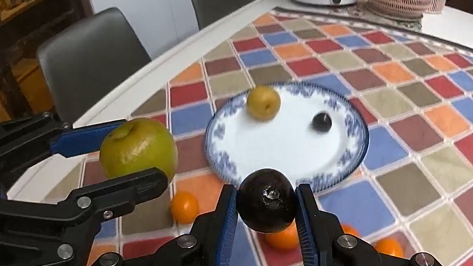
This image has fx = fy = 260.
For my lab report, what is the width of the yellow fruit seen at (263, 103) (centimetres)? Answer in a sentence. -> The estimated width of the yellow fruit seen at (263, 103) is 4.8 centimetres.
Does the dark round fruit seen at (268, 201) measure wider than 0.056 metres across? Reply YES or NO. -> NO
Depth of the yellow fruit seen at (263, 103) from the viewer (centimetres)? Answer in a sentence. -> Looking through the camera, the yellow fruit seen at (263, 103) is about 35.6 centimetres away.
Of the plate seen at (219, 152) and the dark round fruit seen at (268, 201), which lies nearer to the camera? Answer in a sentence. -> Weighing the plate seen at (219, 152) against the dark round fruit seen at (268, 201) for camera distance, the nearer is the dark round fruit.
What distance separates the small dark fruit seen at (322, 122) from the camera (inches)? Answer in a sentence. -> Looking through the camera, the small dark fruit seen at (322, 122) is about 13.6 inches away.
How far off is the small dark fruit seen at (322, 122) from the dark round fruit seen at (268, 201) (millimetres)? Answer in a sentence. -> In the real scene, the dark round fruit seen at (268, 201) and the small dark fruit seen at (322, 122) are separated by 254 millimetres, point to point.
